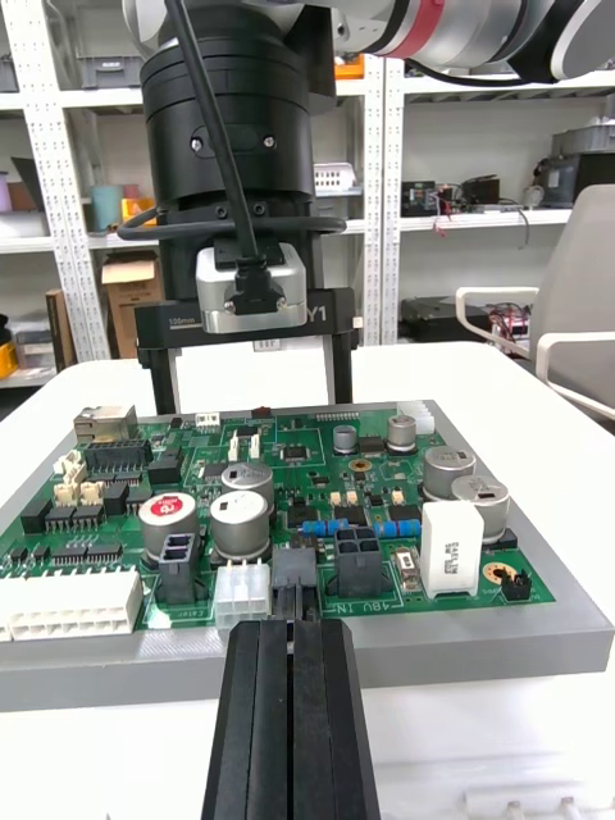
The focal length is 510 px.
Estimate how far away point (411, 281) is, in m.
2.632
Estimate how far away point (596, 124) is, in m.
2.192
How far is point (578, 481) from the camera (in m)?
0.461
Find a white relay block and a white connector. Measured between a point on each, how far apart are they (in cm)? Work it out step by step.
White relay block: pixel (449, 549), depth ~ 13.5 cm
White connector: pixel (240, 592), depth ~ 13.4 cm
Offset in the image plane ~ 5.7 cm
Depth offset = 13.5 - 13.4 = 0.1 cm
Total distance = sqrt(offset in the image plane**2 + depth offset**2) = sqrt(5.7**2 + 0.1**2) = 5.7 cm
